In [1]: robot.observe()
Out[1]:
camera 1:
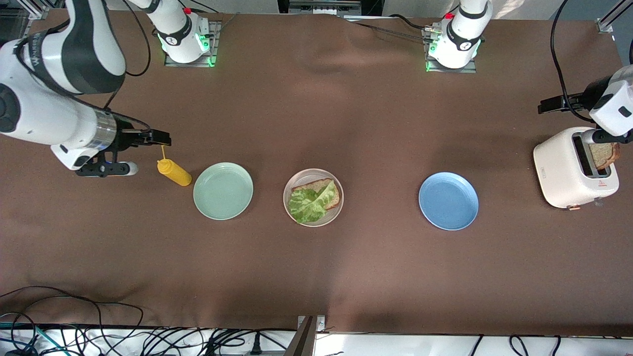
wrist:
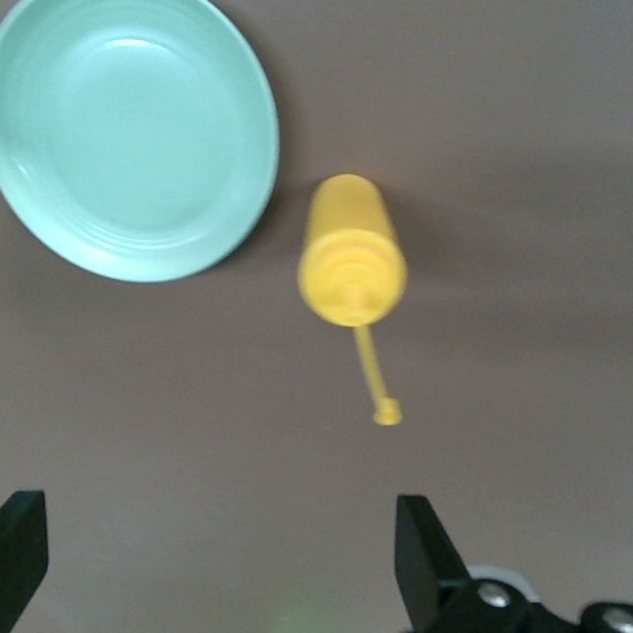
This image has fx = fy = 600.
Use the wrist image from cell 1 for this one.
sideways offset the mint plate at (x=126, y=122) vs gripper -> 8.1 cm to the left
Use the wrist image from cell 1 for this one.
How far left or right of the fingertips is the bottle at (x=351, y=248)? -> 5.0 cm to the right
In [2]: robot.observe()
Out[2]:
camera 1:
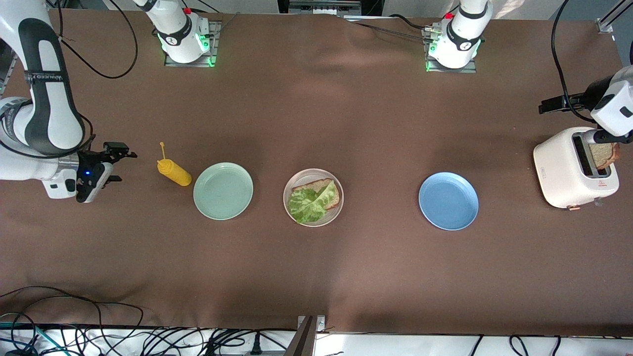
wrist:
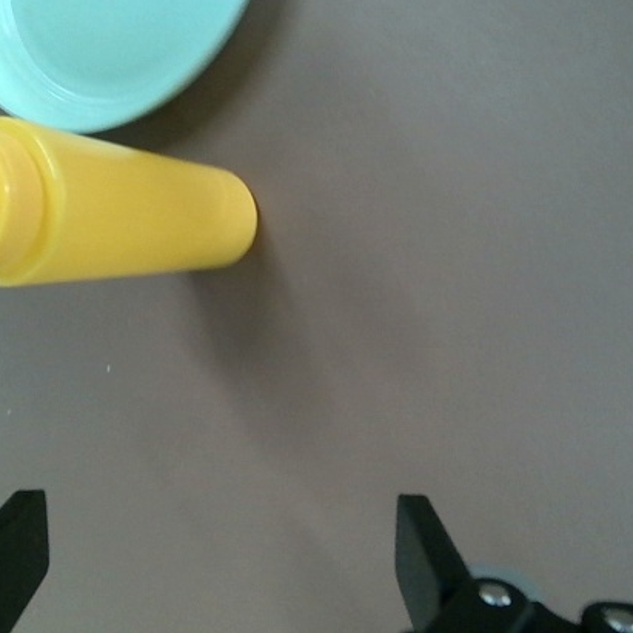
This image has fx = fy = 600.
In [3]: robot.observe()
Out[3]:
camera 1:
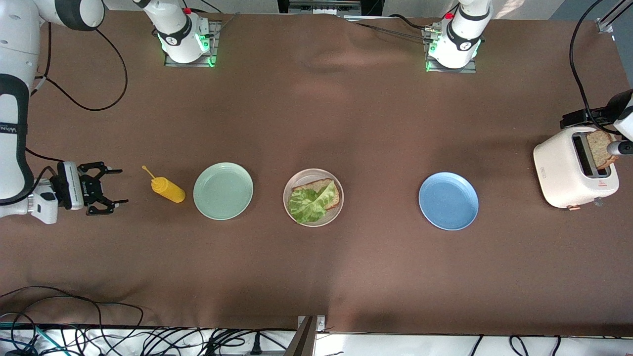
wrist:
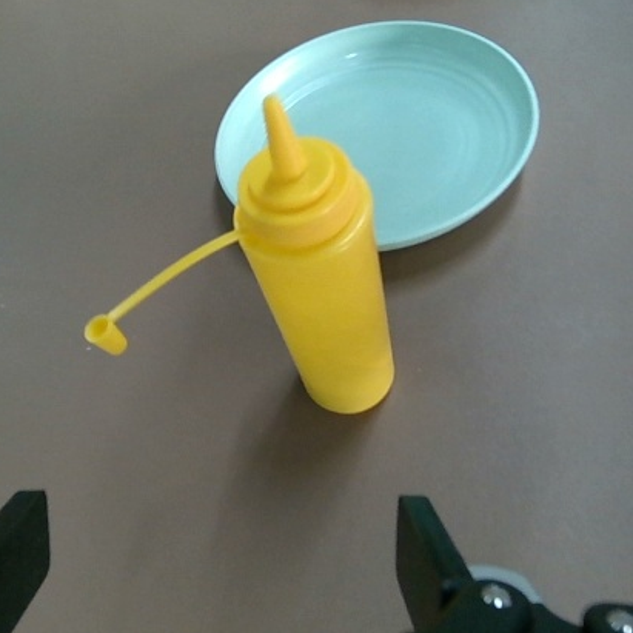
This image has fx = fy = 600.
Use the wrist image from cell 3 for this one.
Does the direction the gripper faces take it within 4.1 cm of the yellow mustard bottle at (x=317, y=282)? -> no
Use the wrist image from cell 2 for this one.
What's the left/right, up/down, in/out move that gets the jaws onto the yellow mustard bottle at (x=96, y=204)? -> 3.9 cm to the left, 8.3 cm up and 2.0 cm forward
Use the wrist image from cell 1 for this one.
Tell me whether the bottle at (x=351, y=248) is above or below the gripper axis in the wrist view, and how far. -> 6.6 cm up
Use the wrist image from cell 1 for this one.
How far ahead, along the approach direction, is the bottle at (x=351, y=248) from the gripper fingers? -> about 11.2 cm
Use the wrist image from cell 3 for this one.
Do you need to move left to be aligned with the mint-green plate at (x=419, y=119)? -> no
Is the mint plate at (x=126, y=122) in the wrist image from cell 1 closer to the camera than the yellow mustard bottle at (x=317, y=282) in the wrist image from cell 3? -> no
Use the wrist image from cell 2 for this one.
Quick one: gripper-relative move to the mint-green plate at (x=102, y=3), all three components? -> 7.3 cm to the left, 19.0 cm up and 16.7 cm forward
